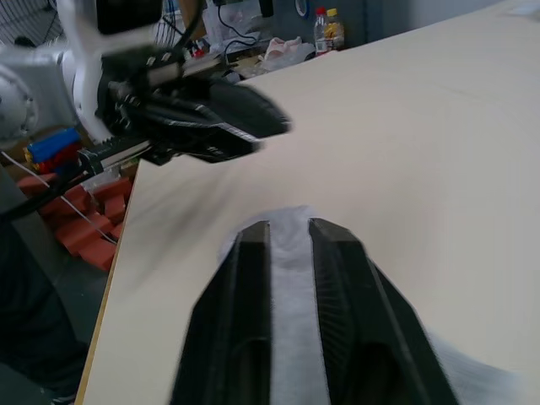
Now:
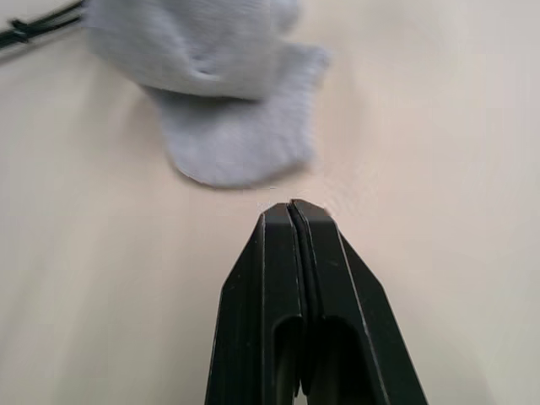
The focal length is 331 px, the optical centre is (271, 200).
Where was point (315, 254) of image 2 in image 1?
on the gripper
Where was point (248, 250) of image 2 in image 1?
on the gripper
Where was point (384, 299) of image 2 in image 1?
on the gripper
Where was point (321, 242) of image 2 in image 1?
on the gripper
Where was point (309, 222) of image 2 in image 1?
on the gripper
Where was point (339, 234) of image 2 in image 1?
on the gripper
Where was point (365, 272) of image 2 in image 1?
on the gripper
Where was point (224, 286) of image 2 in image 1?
on the gripper
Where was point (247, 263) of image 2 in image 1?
on the gripper
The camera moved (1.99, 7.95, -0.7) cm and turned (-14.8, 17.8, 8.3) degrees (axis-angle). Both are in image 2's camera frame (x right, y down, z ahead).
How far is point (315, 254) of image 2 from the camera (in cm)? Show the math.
Match in image 1: it moves with the camera, so can't triangulate
Depth ≈ 6.5 cm
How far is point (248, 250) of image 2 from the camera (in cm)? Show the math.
Match in image 1: it moves with the camera, so can't triangulate
Depth ≈ 7.2 cm
